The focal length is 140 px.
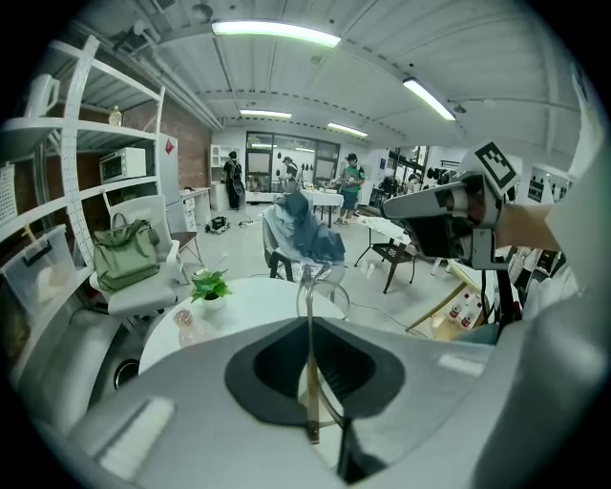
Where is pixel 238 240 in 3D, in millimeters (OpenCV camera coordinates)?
(-1073, -87, 2116)

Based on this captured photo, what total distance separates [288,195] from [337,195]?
6.445 feet

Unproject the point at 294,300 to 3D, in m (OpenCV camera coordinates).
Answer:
(-0.035, 0.152, 0.385)

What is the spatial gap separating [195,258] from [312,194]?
6.704ft

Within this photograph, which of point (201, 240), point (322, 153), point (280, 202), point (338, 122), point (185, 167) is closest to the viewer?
point (280, 202)

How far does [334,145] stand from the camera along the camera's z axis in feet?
14.523

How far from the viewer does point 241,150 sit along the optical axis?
150.65 inches

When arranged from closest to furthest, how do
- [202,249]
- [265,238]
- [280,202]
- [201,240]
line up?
[265,238], [280,202], [202,249], [201,240]

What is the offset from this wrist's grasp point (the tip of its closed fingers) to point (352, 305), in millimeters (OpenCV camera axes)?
(396, 475, 1088)

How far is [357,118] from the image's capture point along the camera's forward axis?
2.890 m

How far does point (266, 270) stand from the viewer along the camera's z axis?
60.41 inches

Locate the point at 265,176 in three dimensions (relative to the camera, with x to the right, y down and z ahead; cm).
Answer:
(-137.8, -232.0, 443.6)

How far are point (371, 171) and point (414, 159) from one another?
8.624 feet

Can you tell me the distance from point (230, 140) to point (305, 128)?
242.8 centimetres

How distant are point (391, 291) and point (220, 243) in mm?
2339

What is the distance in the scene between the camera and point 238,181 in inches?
137.98

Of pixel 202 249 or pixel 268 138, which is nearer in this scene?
pixel 202 249

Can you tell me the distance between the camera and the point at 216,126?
9.769 feet

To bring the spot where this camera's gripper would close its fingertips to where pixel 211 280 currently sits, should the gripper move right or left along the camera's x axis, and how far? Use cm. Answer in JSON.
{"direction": "left", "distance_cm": 23.8}

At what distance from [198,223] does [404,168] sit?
7.797 m

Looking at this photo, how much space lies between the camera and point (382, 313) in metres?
1.118

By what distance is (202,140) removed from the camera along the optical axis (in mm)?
2847

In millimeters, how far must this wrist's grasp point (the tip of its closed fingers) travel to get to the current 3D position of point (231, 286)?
384

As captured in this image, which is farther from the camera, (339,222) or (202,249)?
(339,222)

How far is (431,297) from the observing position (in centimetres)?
129.8

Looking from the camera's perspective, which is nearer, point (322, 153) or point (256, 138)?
point (256, 138)

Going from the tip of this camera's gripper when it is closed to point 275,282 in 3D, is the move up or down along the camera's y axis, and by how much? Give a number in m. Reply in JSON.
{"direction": "down", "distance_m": 0.062}
